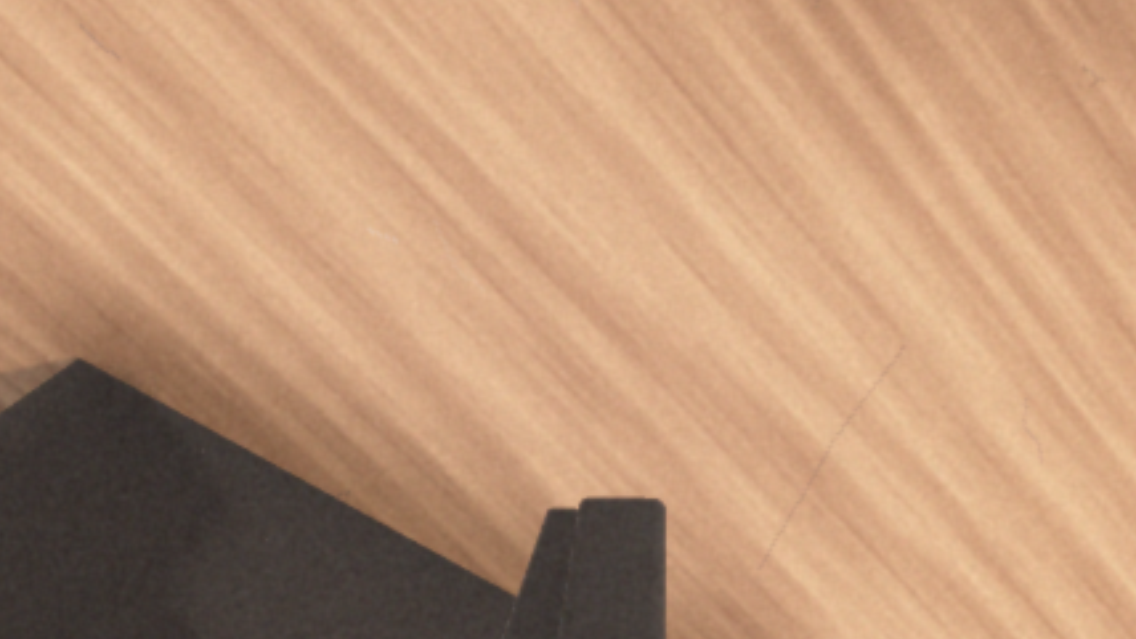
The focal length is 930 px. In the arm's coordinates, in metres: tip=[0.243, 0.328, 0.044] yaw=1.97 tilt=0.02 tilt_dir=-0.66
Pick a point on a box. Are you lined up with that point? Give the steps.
Box: pixel (221, 621)
Going straight down, the gripper lands at: (789, 266)
Offset right in the picture ≈ -0.099 m
Offset up in the picture ≈ -0.052 m
Picture right, in the arm's axes = (cos(yaw), sin(yaw)) = (cos(1.97), sin(1.97)) = (-0.389, 0.921)
Picture up, in the arm's axes = (-sin(yaw), cos(yaw)) = (-0.921, -0.389)
Move = offset right * picture right + offset up * picture up = -0.099 * (-0.389, 0.921) + (-0.052) * (-0.921, -0.389) = (0.086, -0.071) m
Goal = tip + move = (0.243, 0.328) + (0.086, -0.071) = (0.329, 0.257) m
Length of the move = sqrt(0.086^2 + (-0.071)^2) = 0.112 m
Lined up (within 0.02 m)? 0.112 >= 0.02, so no
